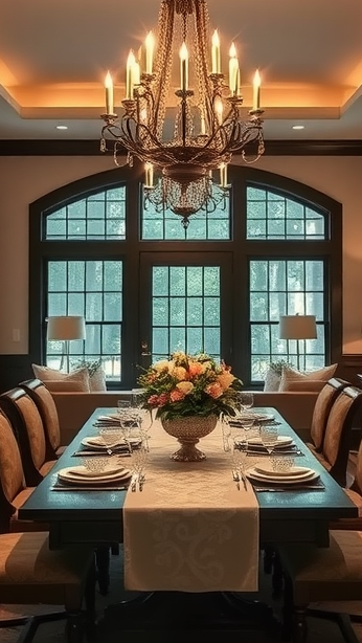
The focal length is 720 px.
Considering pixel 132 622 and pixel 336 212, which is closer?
pixel 132 622

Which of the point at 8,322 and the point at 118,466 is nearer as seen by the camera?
the point at 118,466

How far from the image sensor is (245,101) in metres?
6.07

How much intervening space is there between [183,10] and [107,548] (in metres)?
2.57

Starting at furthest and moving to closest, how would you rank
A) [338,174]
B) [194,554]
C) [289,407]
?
[338,174], [289,407], [194,554]

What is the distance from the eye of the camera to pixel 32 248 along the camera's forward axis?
7.19 metres

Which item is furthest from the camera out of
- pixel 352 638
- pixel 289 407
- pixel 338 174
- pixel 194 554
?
pixel 338 174

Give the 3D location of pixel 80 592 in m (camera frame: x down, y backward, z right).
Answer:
(0.96, -2.56, -0.36)

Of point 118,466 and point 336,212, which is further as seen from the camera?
point 336,212

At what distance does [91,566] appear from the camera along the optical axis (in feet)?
9.26

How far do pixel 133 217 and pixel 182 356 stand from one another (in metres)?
4.43

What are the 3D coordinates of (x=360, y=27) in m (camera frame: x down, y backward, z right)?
(-1.93, -4.73, 1.18)

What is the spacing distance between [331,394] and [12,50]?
3.33m

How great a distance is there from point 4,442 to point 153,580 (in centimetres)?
118

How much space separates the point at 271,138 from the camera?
696cm

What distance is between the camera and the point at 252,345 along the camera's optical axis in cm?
729

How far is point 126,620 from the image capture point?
303cm

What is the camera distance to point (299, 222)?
734cm

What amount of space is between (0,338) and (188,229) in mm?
2205

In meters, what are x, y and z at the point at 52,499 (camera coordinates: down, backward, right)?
(0.62, -2.52, -0.45)

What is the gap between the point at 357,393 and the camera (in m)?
3.71

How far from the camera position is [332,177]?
23.6 ft

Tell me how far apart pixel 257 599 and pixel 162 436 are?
907 mm
